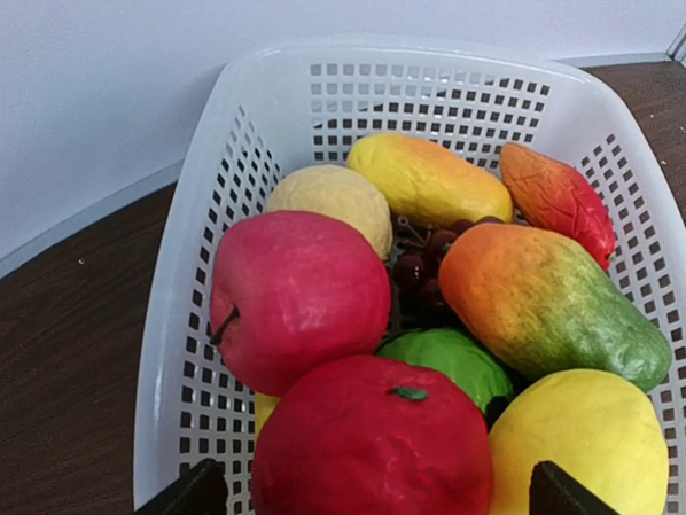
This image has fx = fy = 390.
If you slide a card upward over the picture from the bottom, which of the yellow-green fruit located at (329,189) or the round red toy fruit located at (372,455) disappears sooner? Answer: the round red toy fruit
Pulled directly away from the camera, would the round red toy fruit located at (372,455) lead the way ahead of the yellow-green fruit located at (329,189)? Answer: no
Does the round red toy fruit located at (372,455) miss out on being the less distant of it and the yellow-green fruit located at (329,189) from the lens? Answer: no
